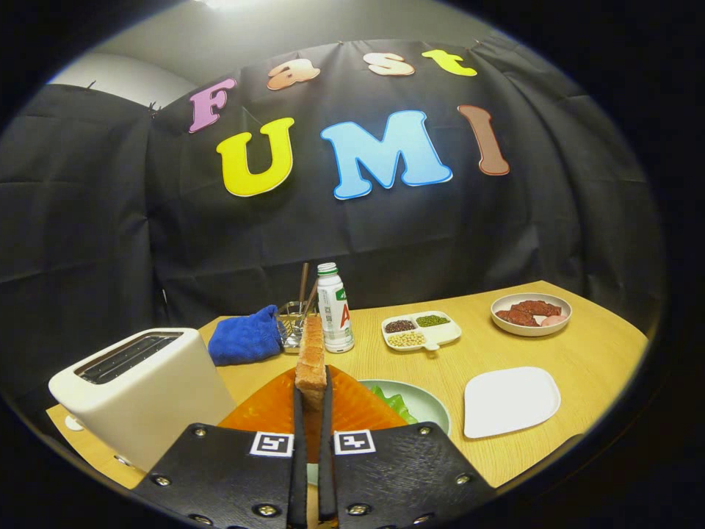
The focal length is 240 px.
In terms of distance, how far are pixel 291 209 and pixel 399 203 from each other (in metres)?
0.326

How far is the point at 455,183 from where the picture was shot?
2.086 feet

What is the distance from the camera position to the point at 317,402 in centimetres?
9.9

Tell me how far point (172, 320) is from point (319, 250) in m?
0.817

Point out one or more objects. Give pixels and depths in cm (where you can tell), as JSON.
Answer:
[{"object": "blue cloth", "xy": [244, 336], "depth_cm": 45.2}, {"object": "orange mat", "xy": [270, 408], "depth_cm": 8.2}, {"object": "bottle", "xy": [335, 308], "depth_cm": 45.2}, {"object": "pale green plate", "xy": [425, 404], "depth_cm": 25.9}, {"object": "white toaster", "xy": [147, 392], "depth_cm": 12.1}, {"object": "blank white square plate", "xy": [510, 401]}]

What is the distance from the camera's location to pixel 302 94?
648 mm

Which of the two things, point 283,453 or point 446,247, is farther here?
point 446,247

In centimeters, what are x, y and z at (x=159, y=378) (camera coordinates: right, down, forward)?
(-17.4, 12.2, 14.4)

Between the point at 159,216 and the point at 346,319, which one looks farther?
the point at 159,216

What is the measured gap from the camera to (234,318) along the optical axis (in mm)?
524

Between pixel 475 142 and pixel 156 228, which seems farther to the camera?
pixel 156 228

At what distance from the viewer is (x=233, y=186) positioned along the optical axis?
0.720 m

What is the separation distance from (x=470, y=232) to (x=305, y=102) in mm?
737

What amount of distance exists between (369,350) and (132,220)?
3.561ft

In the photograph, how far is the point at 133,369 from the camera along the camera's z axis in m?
0.124

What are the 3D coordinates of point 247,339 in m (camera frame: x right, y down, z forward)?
(-0.216, 0.181, 0.445)

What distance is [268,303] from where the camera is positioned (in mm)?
767

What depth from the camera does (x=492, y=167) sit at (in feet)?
2.029
